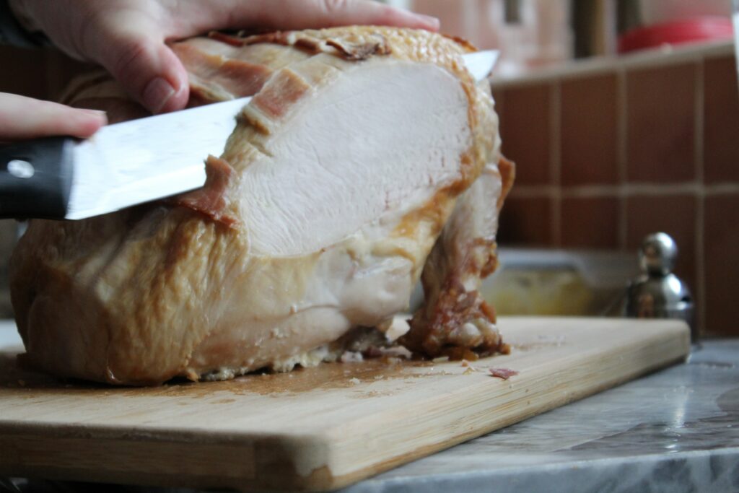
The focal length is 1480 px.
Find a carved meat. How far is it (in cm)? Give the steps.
Location: (284, 216)
Edges: (26, 338), (495, 116)
Span in pixels = √((495 − 26)² + (338 − 116)²) = 519 px
True span ≈ 24.3 cm
Distance from the camera = focal length × true span / span in pixels = 1480 × 24.3 / 519 = 69.3 cm
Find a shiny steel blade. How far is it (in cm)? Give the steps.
Location: (166, 154)
Edges: (71, 183), (494, 50)
Span in pixels = √((494 − 71)² + (183 − 50)²) = 443 px
True span ≈ 19.9 cm
Distance from the camera = focal length × true span / span in pixels = 1480 × 19.9 / 443 = 66.5 cm
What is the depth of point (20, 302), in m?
0.69
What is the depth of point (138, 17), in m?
0.71
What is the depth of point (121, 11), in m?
0.72
